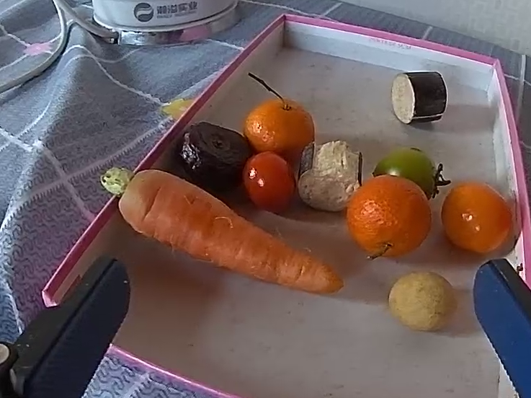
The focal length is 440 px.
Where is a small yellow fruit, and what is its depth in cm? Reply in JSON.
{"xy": [421, 299], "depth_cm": 16.4}
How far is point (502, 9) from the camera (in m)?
0.422
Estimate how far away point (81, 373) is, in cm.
7.6
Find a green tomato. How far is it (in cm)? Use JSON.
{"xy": [405, 163], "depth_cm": 22.3}
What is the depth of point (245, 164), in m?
0.226
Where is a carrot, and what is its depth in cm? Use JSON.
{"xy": [166, 208], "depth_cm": 17.4}
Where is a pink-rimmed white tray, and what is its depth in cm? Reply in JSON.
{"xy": [322, 361], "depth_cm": 16.1}
